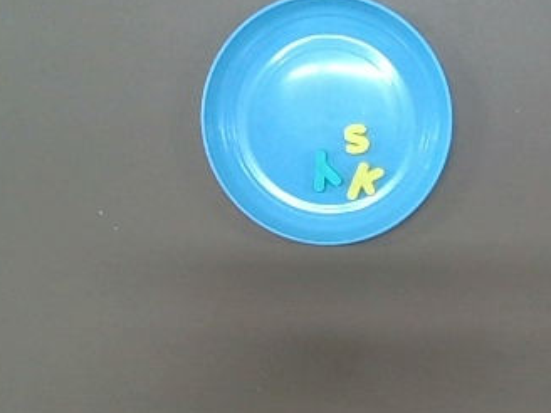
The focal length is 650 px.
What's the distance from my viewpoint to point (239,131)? From the lens, point (239,131) is about 21.1 inches away.
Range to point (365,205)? In this image, the depth of point (365,205) is roughly 20.8 inches.
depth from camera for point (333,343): The camera's distance to point (333,343) comes out to 22.0 inches.
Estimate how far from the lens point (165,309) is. Point (165,309) appears at a camera distance of 22.8 inches.
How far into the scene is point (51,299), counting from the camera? The distance between the lens and point (51,299) is 23.4 inches.
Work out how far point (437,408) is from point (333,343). The distance separating point (437,408) and point (333,343) is roughly 4.2 inches.
